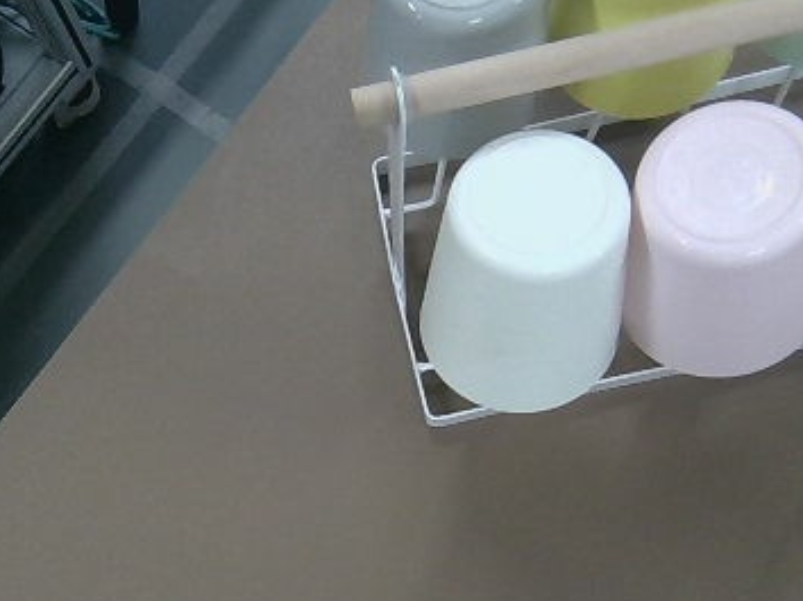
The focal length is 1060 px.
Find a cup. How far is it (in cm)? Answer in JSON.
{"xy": [522, 293], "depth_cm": 33.4}
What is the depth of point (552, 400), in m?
0.39
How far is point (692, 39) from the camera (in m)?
0.32
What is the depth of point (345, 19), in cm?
53.0
